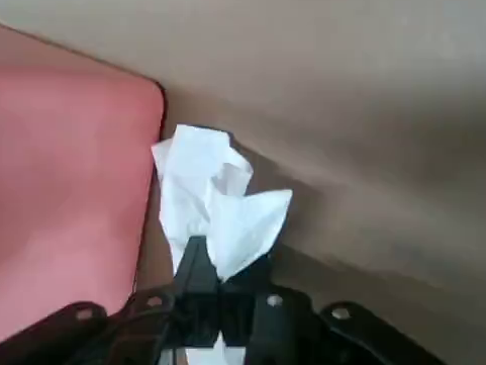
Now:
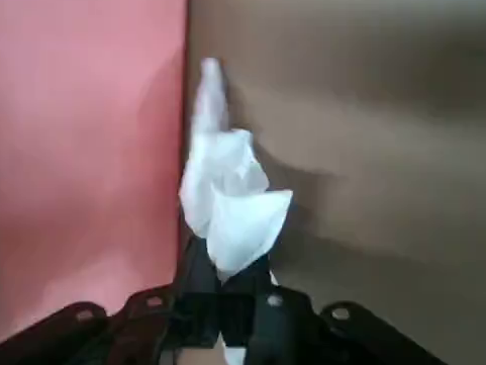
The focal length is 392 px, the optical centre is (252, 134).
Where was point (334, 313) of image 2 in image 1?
on the gripper
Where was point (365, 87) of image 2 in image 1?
[288, 232]
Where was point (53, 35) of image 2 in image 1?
[43, 178]
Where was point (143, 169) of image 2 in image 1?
[104, 267]
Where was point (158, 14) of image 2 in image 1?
[133, 146]
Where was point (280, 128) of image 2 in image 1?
hidden
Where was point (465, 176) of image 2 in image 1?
hidden
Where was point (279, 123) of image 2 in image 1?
hidden
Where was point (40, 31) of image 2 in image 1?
[34, 177]
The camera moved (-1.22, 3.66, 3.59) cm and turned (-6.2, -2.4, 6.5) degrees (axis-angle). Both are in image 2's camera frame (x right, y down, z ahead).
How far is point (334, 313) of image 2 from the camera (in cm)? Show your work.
Match in image 1: it moves with the camera, so can't triangulate
Estimated depth ≈ 10.0 cm
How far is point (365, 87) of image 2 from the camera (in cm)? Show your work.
Match in image 1: (288, 232)
Lens distortion: small
Without the rotation = (288, 232) rotated by (6.2, 2.4, -6.5) degrees = (312, 183)
Disparity in y = 183 - 87 = 96 px
Pixels from centre = 183 - 134 = 49 px
Depth = (focal length × move down - pixels from centre × move ahead) / disparity = (392 × 3.66 - 49 × 3.59) / 96 = (1434.72 - 175.91) / 96 = 1258.81 / 96 = 13.1 cm
